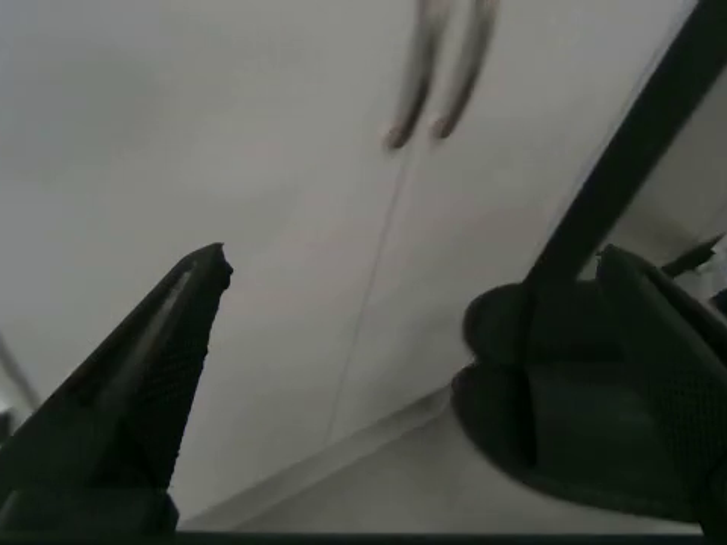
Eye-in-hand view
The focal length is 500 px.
Prompt: Is pixel [71, 288] or the handles at [423, 73] the nearer one?
Response: Pixel [71, 288], it seems.

Prompt: Tell me the distance between pixel [614, 74] and the handles at [423, 73]. Report lengths in millimeters.
Response: That's roughly 254mm.

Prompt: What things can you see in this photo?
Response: Pale cabinet doors, two handles, dark rounded objects, gripper fingers

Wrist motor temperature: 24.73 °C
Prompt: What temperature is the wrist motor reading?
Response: The wrist motor is reading 24.73 °C.

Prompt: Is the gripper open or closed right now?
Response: The gripper is open, with its two fingers wide apart.

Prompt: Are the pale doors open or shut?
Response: Shut

